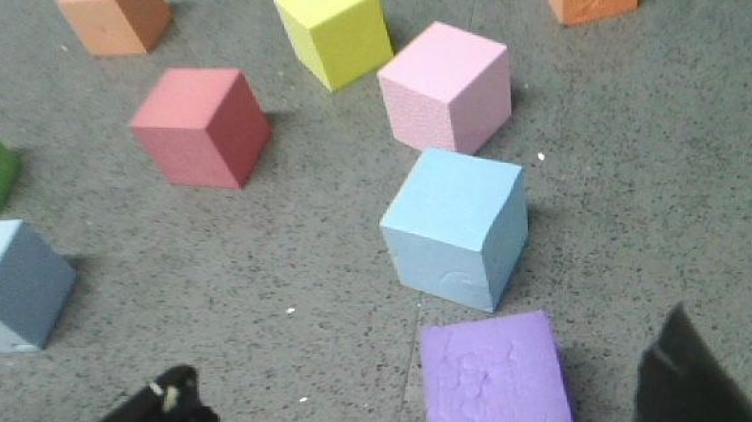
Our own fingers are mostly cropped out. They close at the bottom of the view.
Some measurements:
Q: The blue block located at (454, 225): nearer than 37 cm to the end effector's fingertips?
A: Yes
